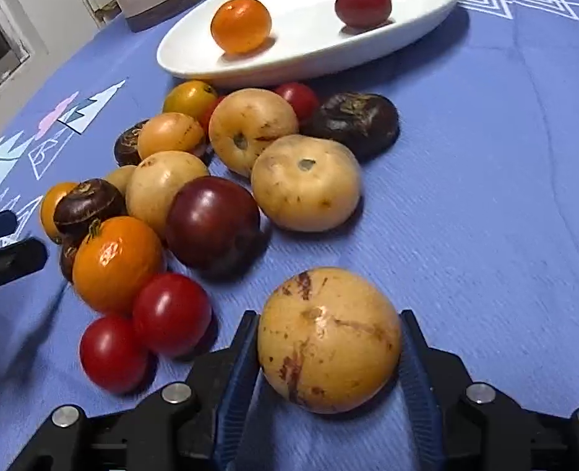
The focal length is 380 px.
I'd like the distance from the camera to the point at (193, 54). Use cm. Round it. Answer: Around 30 centimeters.
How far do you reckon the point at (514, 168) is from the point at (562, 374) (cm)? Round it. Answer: It comes to 9 centimeters.
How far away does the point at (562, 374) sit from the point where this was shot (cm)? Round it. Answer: About 9 centimeters from the camera.
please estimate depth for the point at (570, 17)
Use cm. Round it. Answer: 20 centimeters.
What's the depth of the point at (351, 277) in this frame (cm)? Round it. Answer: About 11 centimeters from the camera.
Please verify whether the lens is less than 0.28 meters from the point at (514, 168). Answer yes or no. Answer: Yes
